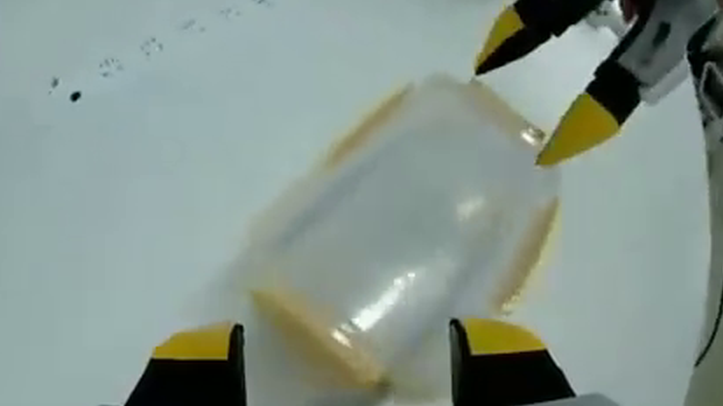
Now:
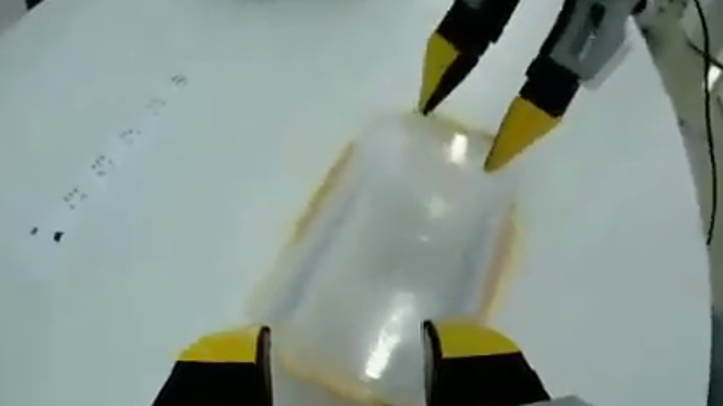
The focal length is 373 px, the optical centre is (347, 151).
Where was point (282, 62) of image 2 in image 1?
[368, 22]
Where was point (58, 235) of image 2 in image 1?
[76, 95]
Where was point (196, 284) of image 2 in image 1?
[197, 196]
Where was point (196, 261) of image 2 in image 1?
[207, 174]
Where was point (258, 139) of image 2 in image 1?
[318, 81]
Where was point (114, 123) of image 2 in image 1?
[179, 14]
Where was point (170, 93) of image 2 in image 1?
[246, 8]
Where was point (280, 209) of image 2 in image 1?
[315, 156]
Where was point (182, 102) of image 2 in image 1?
[256, 20]
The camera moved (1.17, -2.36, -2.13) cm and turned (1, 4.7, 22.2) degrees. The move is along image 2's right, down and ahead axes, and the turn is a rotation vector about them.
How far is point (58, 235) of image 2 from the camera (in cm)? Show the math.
In image 1: (76, 95)
Lens distortion: too large to triangulate
Estimated depth ≈ 24.5 cm
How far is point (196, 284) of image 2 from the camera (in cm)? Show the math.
In image 1: (197, 196)
Lens distortion: too large to triangulate
Estimated depth ≈ 23.4 cm
